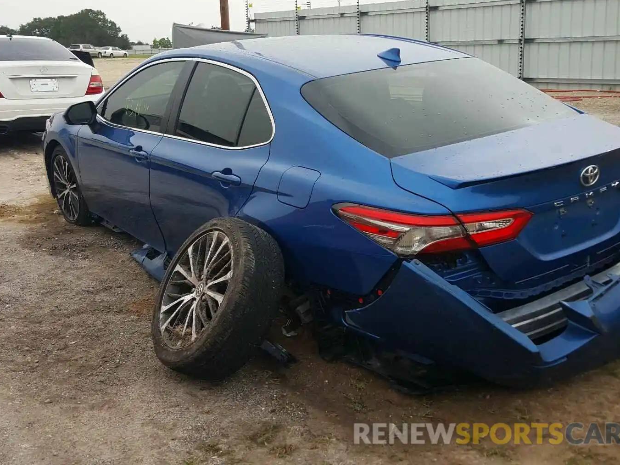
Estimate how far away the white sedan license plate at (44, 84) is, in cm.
880.5
